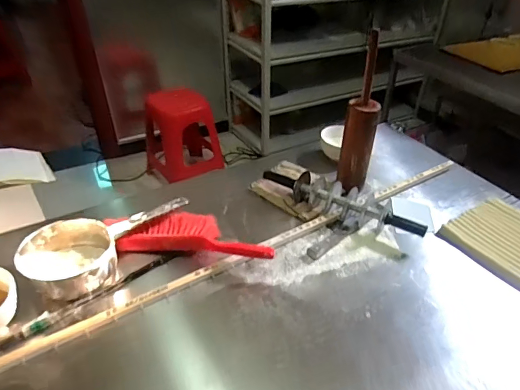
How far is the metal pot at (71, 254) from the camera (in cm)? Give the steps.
Edges: (13, 259), (117, 259)
Physical size across the line of sight ~ 20.8 cm
Size in pixels = 117 - 13 = 104 px
Focal length ~ 400 px
Distance = focal length * physical size / size in pixels = 400 * 20.8 / 104 = 80.0 cm
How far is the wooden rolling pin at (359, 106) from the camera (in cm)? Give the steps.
Edges: (377, 28), (348, 193)
Physical size across the line of sight ~ 41.8 cm
Size in pixels = sqrt((377 - 348)**2 + (193 - 28)**2) = 168 px
Distance = focal length * physical size / size in pixels = 400 * 41.8 / 168 = 99.5 cm
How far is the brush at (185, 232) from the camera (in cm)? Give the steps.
Edges: (116, 242), (274, 250)
Physical size across the line of sight ~ 34.9 cm
Size in pixels = sqrt((274 - 116)**2 + (250 - 242)**2) = 158 px
Distance = focal length * physical size / size in pixels = 400 * 34.9 / 158 = 88.4 cm
